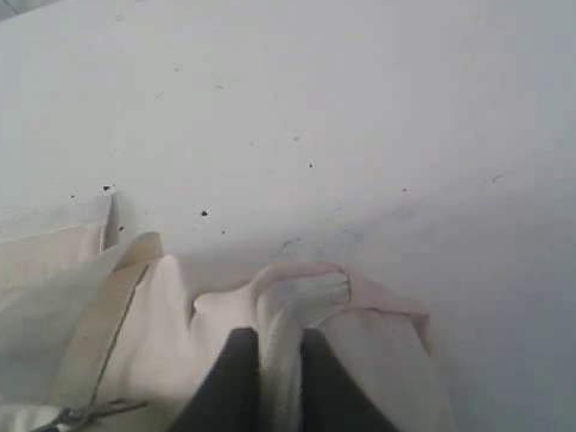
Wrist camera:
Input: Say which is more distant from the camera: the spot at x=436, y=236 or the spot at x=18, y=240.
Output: the spot at x=18, y=240
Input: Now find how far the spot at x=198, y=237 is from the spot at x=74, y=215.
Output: 4.1 inches
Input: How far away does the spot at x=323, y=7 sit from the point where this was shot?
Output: 17.1 inches
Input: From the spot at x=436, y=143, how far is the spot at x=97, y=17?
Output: 12.4 inches
